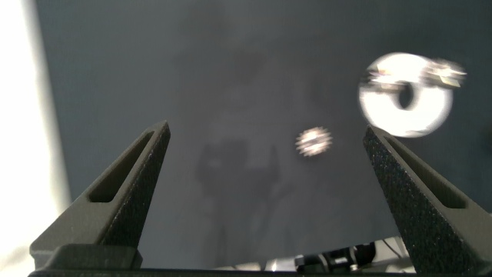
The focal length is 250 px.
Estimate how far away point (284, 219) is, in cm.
42.3
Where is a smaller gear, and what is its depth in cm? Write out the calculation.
Position in the image: (313, 143)
Edge pixels: (297, 147), (330, 136)
Size in the image = √((330 − 297)² + (147 − 136)²) = 35 px
Physical size ≈ 5.9 cm
Depth = focal length × physical size ÷ size in the image = 250 × 5.9 ÷ 35 = 42.1 cm
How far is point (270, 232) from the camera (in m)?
0.422
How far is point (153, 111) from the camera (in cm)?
40.8
